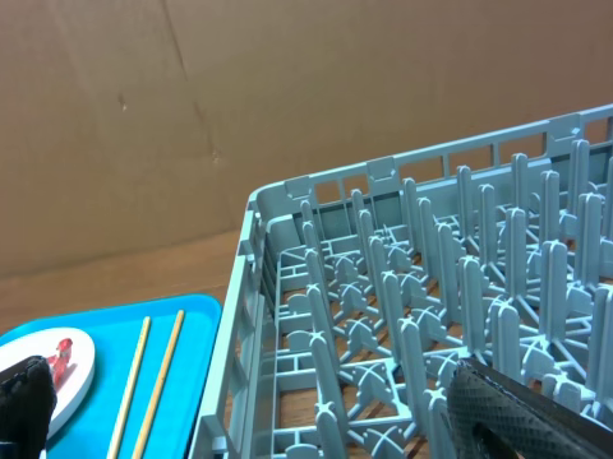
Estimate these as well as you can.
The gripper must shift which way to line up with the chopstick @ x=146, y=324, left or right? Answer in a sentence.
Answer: From the hand's current position, the chopstick @ x=146, y=324 is to the left.
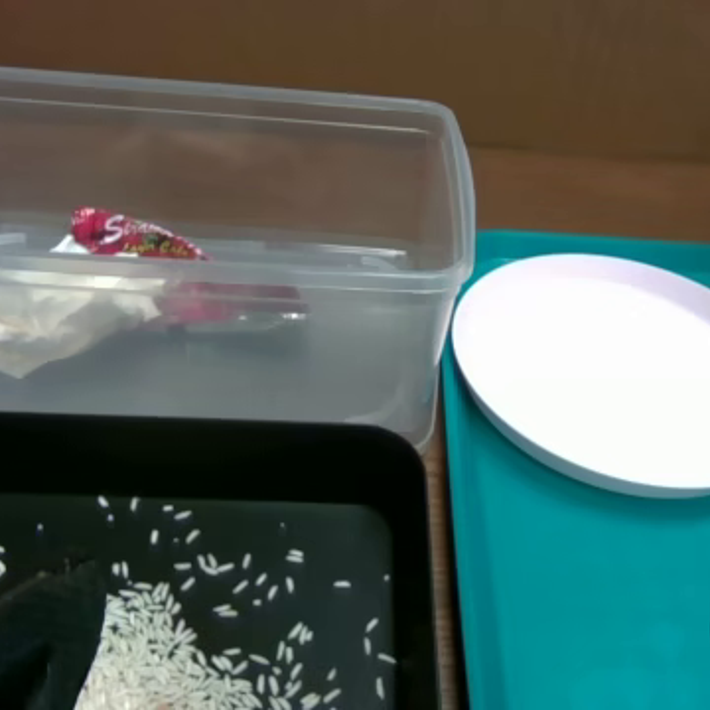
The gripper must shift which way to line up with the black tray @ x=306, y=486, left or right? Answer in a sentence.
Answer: From the hand's current position, the black tray is to the left.
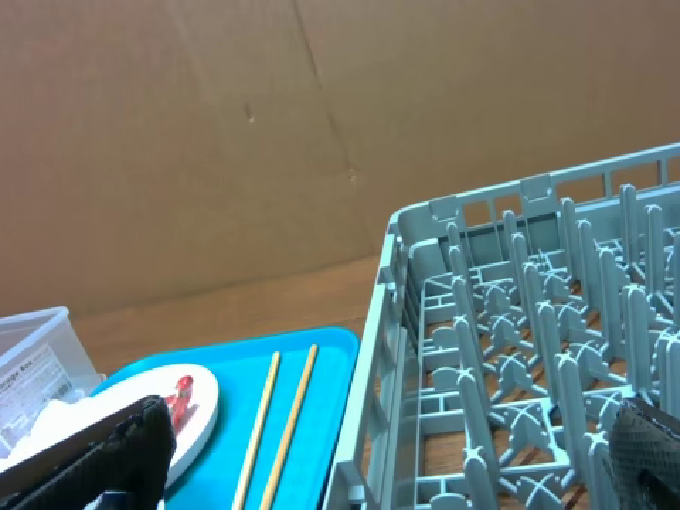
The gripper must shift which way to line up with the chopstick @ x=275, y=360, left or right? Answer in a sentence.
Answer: From the hand's current position, the chopstick @ x=275, y=360 is to the left.
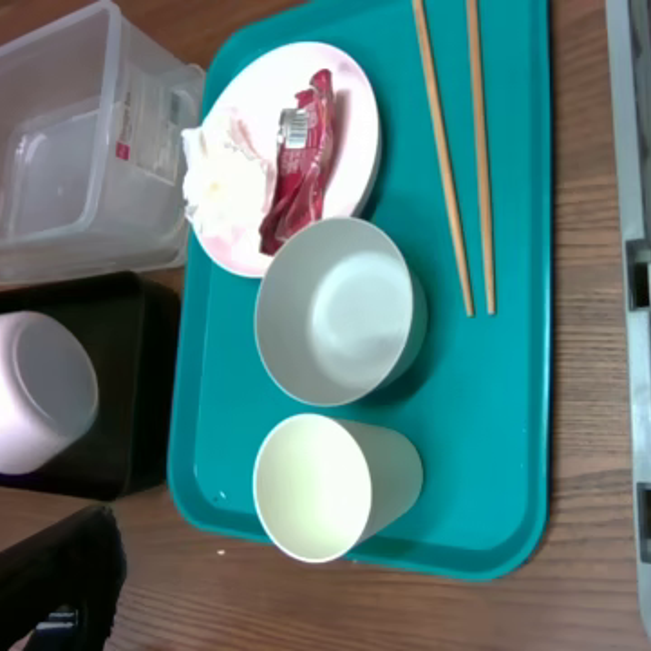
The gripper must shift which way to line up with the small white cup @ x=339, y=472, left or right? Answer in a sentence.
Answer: From the hand's current position, the small white cup @ x=339, y=472 is to the left.
